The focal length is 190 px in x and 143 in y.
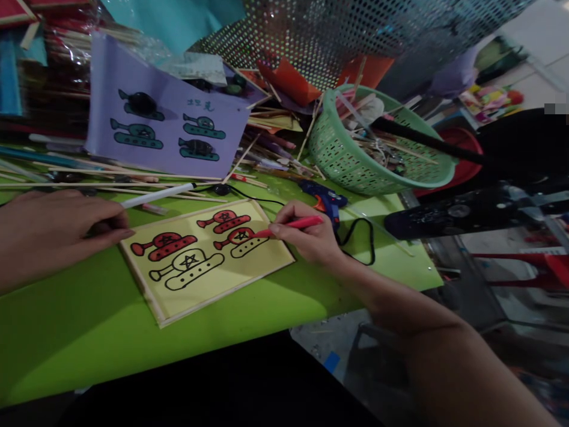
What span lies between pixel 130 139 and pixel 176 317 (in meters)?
0.283

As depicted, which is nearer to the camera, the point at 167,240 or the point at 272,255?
the point at 167,240

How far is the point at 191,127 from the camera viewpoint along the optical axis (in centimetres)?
24.1

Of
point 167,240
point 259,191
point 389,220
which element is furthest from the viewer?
point 389,220

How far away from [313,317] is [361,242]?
19.1cm

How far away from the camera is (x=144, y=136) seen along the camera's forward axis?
217 mm

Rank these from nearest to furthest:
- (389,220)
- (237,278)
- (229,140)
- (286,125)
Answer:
(237,278) → (229,140) → (286,125) → (389,220)

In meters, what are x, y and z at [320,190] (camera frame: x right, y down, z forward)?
(0.063, -0.054, 0.359)

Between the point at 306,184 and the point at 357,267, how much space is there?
0.188 m

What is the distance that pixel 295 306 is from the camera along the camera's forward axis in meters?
0.263

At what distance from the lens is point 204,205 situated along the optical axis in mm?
259

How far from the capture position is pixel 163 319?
0.182 m

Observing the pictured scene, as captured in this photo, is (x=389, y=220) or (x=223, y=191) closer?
(x=223, y=191)

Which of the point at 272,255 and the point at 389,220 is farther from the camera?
the point at 389,220

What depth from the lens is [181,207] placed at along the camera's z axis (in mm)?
241

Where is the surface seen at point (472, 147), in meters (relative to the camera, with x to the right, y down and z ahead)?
(0.774, -0.369, 0.950)

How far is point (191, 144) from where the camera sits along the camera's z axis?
0.243 metres

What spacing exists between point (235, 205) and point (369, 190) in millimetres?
264

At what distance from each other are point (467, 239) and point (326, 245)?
10.562 feet

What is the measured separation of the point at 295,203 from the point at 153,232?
0.598 ft

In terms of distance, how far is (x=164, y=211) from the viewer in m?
0.223

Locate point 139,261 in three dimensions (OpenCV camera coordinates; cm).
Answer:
(-16.5, 7.3, 19.3)

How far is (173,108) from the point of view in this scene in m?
0.223
